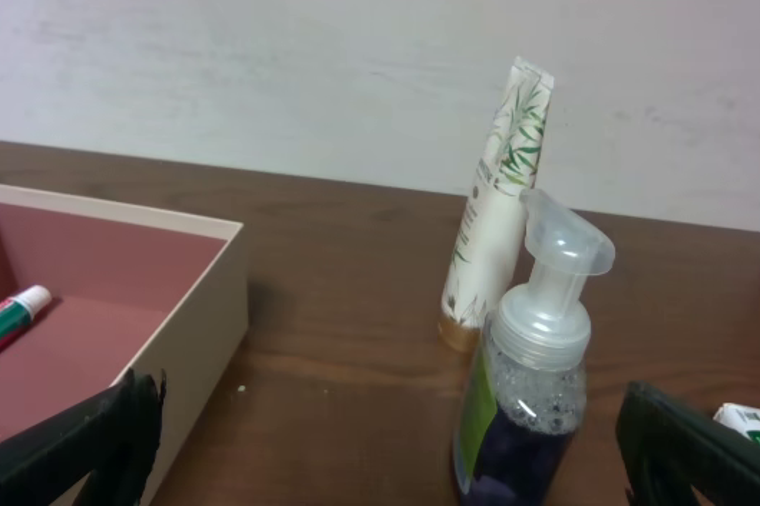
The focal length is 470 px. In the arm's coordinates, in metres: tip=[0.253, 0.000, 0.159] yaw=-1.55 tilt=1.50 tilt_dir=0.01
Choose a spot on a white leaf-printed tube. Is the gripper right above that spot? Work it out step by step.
White leaf-printed tube: at (482, 264)
Spot straight below the gripper: below the picture
Gap right in the picture ~ 0.069 m
Gap up in the picture ~ 0.208 m
Picture right, in the arm's axes = (cos(yaw), sin(yaw)) = (cos(-1.55), sin(-1.55)) = (0.021, -1.000)
Picture up, in the arm's axes = (-sin(yaw), cos(yaw)) = (1.000, 0.021)
Move = gap right * picture right + gap up * picture up = 0.069 * (0.021, -1.000) + 0.208 * (1.000, 0.021) = (0.209, -0.065) m
Goal = tip + move = (0.253, 0.000) + (0.209, -0.065) = (0.462, -0.065) m
Distance to move = sqrt(0.209**2 + (-0.065)**2) = 0.219 m
Lined up (within 0.02 m)? 0.219 >= 0.02, so no
